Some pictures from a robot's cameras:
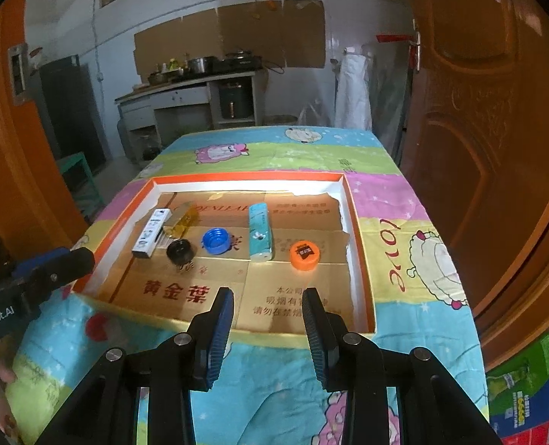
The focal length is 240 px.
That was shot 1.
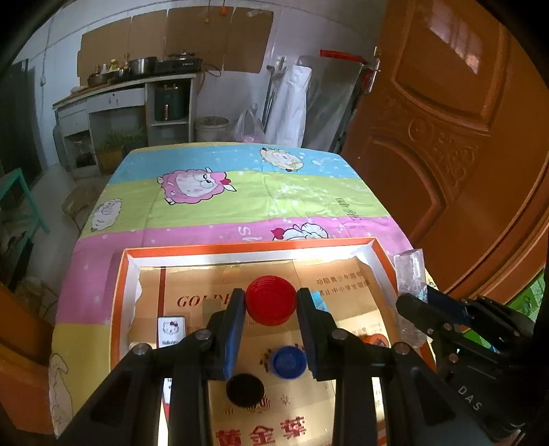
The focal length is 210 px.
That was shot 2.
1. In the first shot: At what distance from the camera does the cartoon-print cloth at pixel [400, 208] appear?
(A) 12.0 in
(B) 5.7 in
(A)
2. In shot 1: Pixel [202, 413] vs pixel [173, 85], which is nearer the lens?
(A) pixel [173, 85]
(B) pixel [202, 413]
(B)
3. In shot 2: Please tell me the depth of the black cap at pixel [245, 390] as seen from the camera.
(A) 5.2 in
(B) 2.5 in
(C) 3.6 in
(A)
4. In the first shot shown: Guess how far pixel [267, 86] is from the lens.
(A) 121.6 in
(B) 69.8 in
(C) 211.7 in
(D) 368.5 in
(B)
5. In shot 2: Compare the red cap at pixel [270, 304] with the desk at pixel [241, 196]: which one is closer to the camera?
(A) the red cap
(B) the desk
(A)
